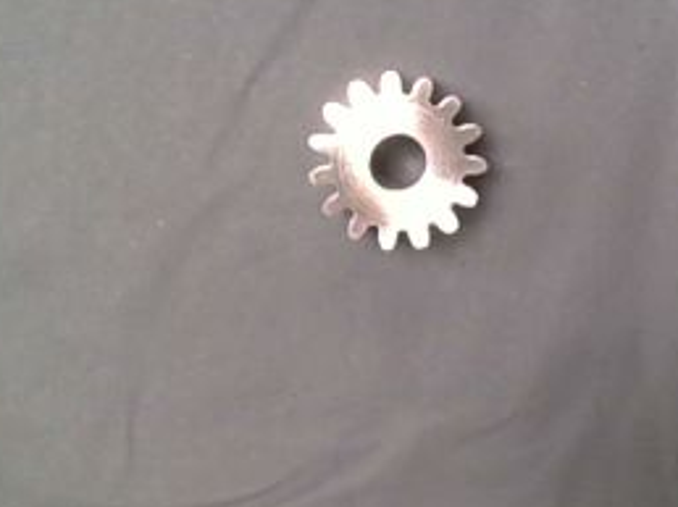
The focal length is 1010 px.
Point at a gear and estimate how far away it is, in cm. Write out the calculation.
Location: (387, 116)
Opposite edges: (322, 134), (475, 189)
Span in pixels = √((475 − 322)² + (189 − 134)²) = 163 px
Real span ≈ 4.7 cm
Depth = focal length × real span ÷ span in pixels = 1010 × 4.7 ÷ 163 = 29.1 cm
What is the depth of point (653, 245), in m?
0.325
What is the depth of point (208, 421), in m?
0.331
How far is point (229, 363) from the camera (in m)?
0.327
